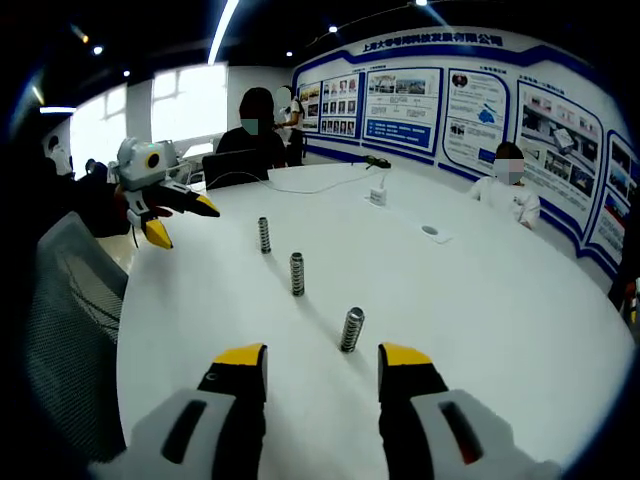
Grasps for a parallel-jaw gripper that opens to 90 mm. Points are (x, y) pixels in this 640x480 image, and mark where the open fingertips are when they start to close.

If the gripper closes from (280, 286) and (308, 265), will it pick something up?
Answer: Yes

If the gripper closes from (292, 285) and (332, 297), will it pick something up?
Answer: No

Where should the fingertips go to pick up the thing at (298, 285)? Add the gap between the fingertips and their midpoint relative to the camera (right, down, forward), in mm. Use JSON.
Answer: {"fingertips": [[280, 270], [315, 282]], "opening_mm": 47, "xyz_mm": [-31, 33, 245]}

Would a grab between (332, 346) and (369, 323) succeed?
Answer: Yes

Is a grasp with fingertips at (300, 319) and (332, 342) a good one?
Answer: No

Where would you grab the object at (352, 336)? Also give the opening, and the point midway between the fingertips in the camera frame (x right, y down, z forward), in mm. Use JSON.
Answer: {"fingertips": [[331, 328], [370, 338]], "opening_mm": 37, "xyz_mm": [25, 78, 180]}

